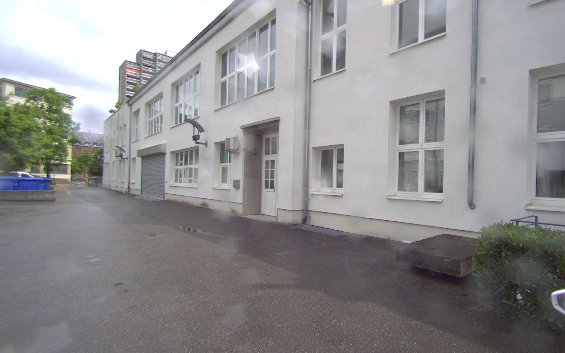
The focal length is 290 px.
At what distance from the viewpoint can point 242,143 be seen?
39.3 feet

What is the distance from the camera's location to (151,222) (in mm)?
9494

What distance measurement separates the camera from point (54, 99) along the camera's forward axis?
44882mm

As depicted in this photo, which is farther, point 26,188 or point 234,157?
point 26,188

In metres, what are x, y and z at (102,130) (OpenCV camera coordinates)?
(-25.18, -6.44, 40.13)

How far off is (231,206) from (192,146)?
597 centimetres

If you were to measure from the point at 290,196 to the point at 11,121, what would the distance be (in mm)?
23936

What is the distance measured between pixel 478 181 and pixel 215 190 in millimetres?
10583

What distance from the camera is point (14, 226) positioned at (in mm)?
8159

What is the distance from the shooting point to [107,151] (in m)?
37.2

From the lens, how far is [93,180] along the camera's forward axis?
42773mm

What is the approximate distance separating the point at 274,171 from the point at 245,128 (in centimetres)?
208

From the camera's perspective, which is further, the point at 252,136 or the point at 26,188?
the point at 26,188

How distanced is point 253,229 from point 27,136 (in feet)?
75.1

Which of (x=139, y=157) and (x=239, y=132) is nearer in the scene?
(x=239, y=132)

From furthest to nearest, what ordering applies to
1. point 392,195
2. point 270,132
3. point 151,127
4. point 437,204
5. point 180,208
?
1. point 151,127
2. point 180,208
3. point 270,132
4. point 392,195
5. point 437,204

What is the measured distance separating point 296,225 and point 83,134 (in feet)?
176

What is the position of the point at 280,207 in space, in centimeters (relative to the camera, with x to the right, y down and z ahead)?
(-14, 95, 992)

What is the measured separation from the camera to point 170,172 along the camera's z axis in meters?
19.2

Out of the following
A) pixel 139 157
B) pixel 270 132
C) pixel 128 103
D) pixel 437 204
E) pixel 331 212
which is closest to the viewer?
pixel 437 204

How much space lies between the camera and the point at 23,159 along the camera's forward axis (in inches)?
967

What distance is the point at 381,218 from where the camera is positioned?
7604 millimetres

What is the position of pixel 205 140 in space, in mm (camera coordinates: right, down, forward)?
(-4006, -1867, 14612)
